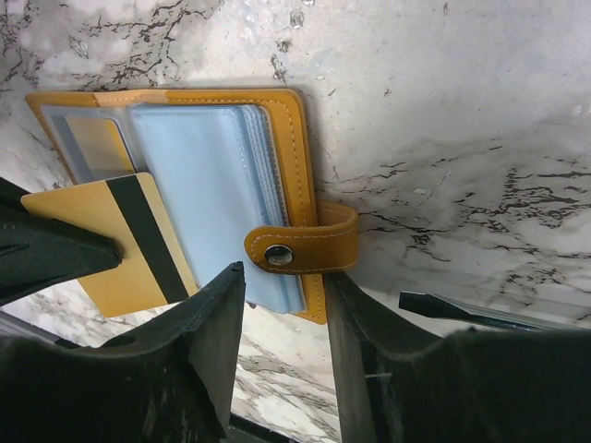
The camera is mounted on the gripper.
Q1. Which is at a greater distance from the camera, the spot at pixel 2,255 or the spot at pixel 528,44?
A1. the spot at pixel 2,255

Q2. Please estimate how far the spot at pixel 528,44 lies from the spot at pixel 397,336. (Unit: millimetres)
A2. 72 mm

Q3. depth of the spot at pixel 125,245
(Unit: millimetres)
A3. 173 mm

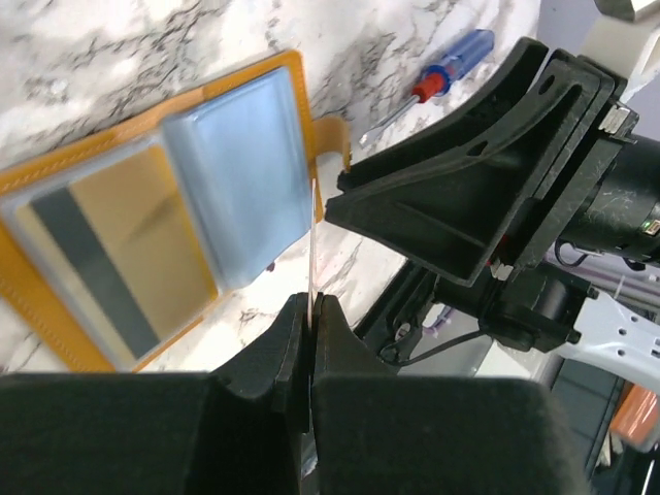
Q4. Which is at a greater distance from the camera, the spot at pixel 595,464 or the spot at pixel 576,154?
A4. the spot at pixel 595,464

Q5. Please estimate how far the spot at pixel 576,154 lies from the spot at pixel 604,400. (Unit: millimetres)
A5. 2499 mm

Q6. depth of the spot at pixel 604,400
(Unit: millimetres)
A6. 2109 mm

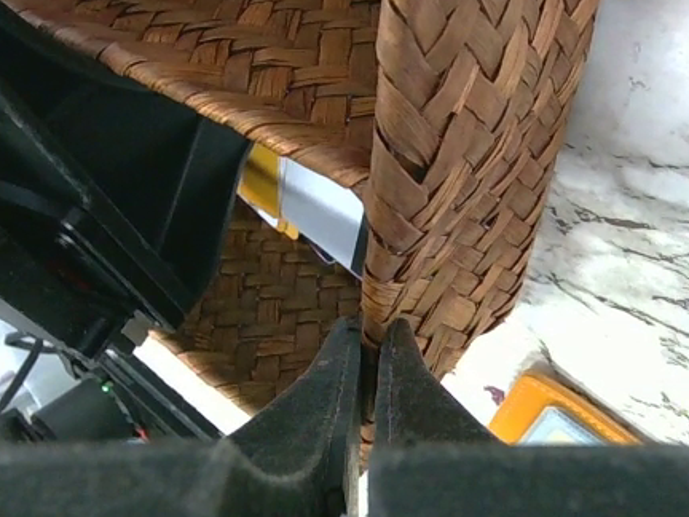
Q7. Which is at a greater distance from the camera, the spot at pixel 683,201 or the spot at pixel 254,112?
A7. the spot at pixel 683,201

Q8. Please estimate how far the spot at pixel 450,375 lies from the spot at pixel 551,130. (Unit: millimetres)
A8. 127 mm

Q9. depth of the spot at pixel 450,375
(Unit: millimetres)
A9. 241 mm

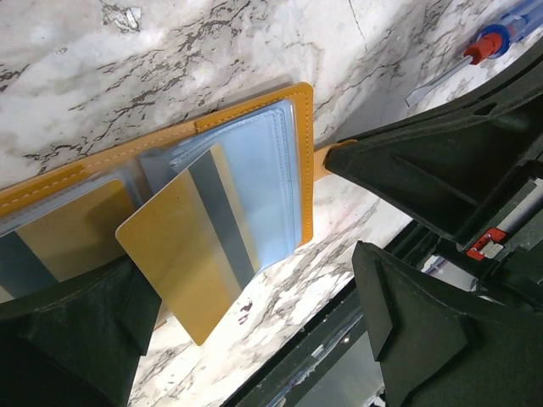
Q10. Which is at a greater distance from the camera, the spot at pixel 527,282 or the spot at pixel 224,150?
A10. the spot at pixel 527,282

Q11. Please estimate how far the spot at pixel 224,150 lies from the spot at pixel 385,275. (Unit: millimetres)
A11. 78 mm

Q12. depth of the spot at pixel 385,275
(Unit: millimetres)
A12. 113 mm

